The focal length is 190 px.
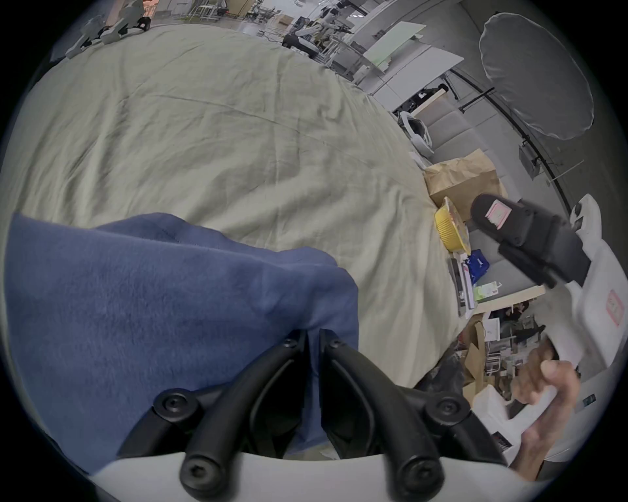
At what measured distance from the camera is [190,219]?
0.111m

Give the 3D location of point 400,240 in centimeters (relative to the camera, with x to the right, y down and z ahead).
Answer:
(13.6, -1.8, 27.4)

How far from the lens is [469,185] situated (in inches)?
16.21

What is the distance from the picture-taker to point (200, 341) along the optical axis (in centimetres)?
7.8

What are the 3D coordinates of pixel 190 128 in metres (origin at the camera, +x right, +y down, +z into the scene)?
(-0.119, -0.120, 0.128)

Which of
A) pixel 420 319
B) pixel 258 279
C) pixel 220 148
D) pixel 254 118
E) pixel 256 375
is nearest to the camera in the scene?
pixel 256 375

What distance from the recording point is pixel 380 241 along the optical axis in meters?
0.235

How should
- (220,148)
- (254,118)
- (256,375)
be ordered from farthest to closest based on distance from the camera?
(254,118)
(220,148)
(256,375)

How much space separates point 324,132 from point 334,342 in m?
0.294

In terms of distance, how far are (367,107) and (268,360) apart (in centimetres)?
76.0

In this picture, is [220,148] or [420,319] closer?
[220,148]

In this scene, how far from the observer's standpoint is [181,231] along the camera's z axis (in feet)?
0.325

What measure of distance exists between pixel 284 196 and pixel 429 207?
468 millimetres

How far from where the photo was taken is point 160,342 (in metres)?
0.064

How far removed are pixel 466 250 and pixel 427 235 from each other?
0.176 metres

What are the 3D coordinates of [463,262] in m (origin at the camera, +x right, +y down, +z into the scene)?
(0.524, 0.038, 0.517)

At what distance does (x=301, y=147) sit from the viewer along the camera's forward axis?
0.681 feet

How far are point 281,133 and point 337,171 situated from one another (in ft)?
0.289

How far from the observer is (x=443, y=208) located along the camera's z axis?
1.433ft

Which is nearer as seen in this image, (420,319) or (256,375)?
(256,375)

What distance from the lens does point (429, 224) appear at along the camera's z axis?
40.0 cm

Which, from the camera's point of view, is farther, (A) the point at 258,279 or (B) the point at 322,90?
(B) the point at 322,90

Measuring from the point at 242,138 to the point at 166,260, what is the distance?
146 mm
